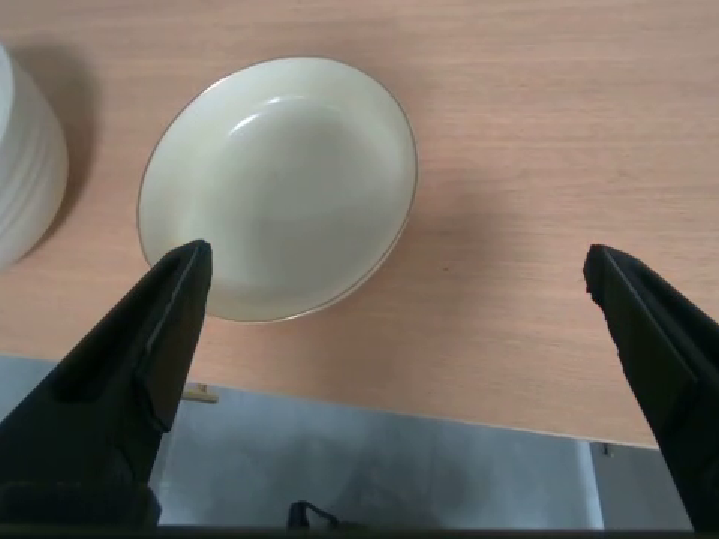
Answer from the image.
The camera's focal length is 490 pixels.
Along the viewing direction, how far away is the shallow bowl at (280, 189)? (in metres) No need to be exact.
0.27
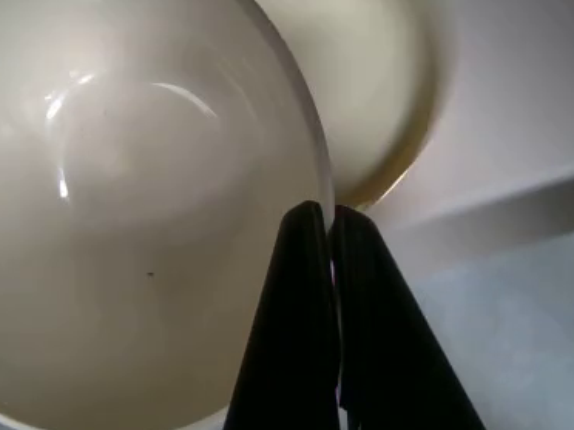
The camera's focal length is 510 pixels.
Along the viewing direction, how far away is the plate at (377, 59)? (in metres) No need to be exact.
0.26
